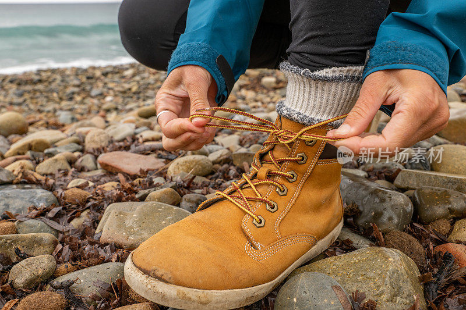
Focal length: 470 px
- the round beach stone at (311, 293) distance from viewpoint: 55.7 centimetres
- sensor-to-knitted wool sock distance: 59.8 centimetres
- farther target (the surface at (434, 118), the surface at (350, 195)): the surface at (350, 195)
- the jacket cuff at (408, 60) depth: 50.1 centimetres
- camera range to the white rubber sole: 55.2 centimetres
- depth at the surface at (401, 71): 50.3 centimetres
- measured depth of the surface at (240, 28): 74.2 centimetres
